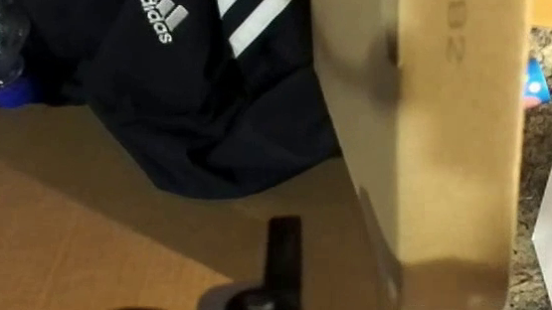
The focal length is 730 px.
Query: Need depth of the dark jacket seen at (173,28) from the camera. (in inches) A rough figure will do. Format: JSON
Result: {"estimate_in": 15}
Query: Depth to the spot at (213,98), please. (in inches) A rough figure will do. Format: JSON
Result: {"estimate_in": 16}
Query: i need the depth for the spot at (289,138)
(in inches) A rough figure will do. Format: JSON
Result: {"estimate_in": 16}
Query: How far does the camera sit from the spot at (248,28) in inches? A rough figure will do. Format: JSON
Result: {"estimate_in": 14}
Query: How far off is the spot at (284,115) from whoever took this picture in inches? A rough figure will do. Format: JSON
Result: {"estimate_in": 16}
